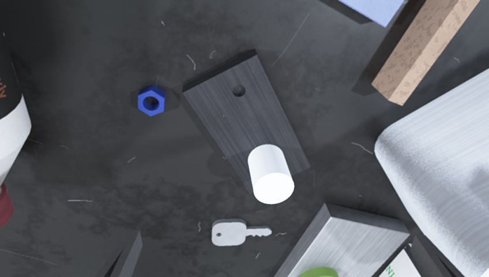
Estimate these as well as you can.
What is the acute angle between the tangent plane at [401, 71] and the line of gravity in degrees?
0
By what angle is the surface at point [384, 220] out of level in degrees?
90
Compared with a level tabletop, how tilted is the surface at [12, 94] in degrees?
86
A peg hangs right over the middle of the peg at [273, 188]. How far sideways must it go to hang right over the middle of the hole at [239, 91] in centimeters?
4.7
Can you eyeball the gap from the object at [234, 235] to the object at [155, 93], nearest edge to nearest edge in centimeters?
9.4
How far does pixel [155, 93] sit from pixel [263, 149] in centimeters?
6.4
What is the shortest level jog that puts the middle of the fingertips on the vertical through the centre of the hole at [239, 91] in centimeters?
1.4
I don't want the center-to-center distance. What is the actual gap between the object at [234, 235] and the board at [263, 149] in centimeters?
3.2
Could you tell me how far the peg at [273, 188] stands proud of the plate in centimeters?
2.6
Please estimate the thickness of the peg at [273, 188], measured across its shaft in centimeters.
2.1
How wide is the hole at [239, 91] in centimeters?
0.7
